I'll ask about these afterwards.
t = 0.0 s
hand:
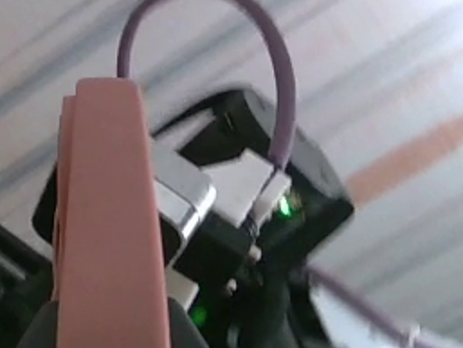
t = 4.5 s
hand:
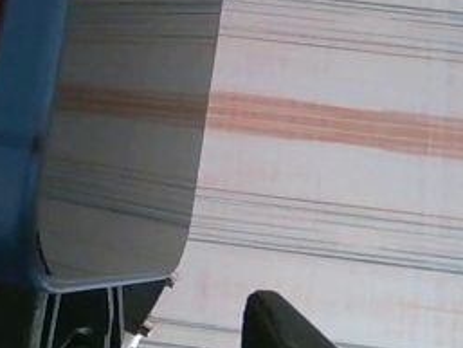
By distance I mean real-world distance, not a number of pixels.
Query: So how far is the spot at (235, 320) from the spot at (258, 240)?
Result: 7.3 cm
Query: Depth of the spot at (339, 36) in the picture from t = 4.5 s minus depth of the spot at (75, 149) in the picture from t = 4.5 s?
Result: 60.5 cm
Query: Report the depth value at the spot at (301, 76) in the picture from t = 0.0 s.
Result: 72.1 cm
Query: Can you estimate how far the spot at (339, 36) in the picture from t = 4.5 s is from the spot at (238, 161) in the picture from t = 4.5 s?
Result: 15.3 cm
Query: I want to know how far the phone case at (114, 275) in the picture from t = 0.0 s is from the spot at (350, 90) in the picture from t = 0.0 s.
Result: 67.7 cm
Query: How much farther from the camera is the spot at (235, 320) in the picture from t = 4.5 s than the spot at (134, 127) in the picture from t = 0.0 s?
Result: 55.8 cm
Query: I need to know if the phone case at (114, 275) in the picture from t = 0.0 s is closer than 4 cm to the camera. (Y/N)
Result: N
